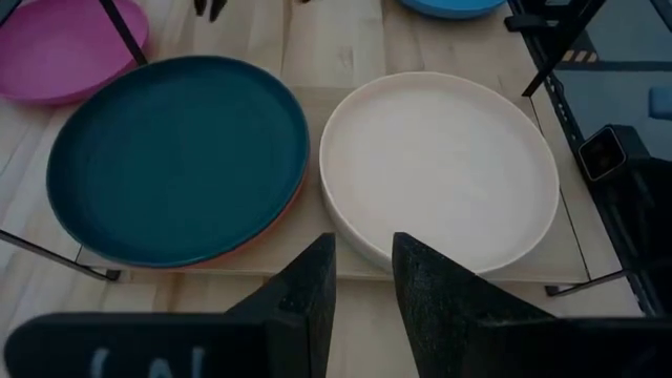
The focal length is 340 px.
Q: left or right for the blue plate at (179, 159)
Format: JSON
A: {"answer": "left"}
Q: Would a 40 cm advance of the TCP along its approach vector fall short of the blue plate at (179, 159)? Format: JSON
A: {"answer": false}
